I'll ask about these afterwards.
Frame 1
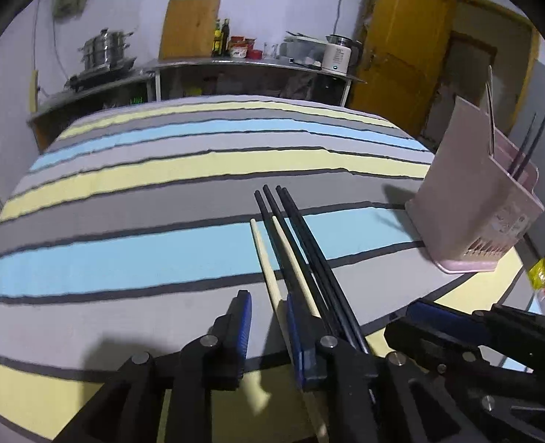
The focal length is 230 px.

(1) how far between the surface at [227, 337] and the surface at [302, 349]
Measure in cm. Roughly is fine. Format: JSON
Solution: {"estimate_cm": 3}
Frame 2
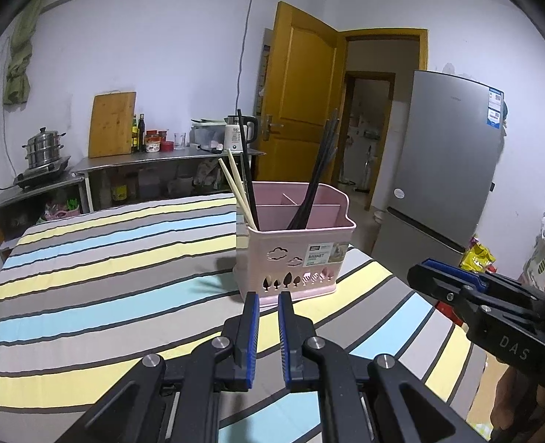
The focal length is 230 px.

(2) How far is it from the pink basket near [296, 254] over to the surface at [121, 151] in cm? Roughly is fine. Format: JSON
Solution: {"estimate_cm": 148}
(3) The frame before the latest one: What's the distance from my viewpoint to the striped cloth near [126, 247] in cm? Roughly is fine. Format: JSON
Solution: {"estimate_cm": 13}
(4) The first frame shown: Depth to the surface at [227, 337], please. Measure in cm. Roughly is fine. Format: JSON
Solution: {"estimate_cm": 8}
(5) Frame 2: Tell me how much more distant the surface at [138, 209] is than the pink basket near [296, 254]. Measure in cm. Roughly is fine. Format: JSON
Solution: {"estimate_cm": 24}
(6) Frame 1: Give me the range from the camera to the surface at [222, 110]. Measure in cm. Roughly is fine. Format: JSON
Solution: {"estimate_cm": 34}
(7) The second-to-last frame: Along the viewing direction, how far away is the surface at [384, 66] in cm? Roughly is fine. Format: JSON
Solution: {"estimate_cm": 109}
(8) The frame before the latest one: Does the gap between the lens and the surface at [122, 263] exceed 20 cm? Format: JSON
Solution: {"estimate": false}
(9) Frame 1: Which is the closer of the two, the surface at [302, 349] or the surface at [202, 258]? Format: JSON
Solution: {"estimate": "surface at [302, 349]"}
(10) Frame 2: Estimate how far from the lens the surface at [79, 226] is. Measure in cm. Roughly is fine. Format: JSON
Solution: {"estimate_cm": 39}
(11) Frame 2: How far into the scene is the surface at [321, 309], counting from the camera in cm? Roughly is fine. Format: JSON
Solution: {"estimate_cm": 29}
